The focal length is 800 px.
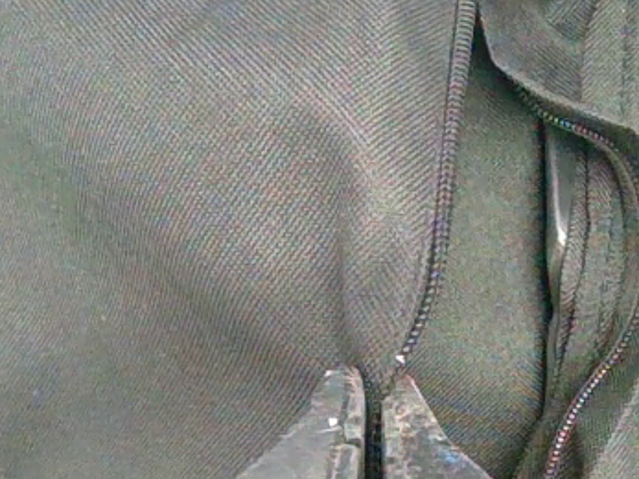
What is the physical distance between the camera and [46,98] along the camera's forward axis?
0.654 ft

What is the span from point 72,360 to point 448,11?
127 millimetres

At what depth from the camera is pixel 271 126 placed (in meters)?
0.18

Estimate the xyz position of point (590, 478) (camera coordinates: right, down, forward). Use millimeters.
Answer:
(71, 62, 199)

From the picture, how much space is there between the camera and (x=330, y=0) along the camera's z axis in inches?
7.33

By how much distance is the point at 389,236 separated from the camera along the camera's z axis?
0.540 ft

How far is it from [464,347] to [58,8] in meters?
0.13

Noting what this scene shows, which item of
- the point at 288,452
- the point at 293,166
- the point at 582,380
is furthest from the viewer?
the point at 582,380

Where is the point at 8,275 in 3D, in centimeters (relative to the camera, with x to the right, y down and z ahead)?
(-8.2, 1.0, 21.7)

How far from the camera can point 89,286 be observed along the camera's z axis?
8.04 inches

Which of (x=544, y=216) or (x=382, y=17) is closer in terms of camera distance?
(x=382, y=17)

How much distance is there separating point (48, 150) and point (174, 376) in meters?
0.06

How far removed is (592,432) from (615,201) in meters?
0.06

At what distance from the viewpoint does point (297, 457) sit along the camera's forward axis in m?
0.10

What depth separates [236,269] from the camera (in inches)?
7.13

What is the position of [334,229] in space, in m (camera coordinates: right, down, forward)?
(0.004, -0.002, 0.173)

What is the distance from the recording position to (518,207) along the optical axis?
216mm

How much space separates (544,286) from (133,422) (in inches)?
4.48

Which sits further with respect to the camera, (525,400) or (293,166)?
(525,400)

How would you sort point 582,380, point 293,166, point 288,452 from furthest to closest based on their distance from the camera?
point 582,380
point 293,166
point 288,452

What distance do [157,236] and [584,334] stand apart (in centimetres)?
11.1

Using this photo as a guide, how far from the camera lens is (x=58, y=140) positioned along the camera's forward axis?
0.657ft
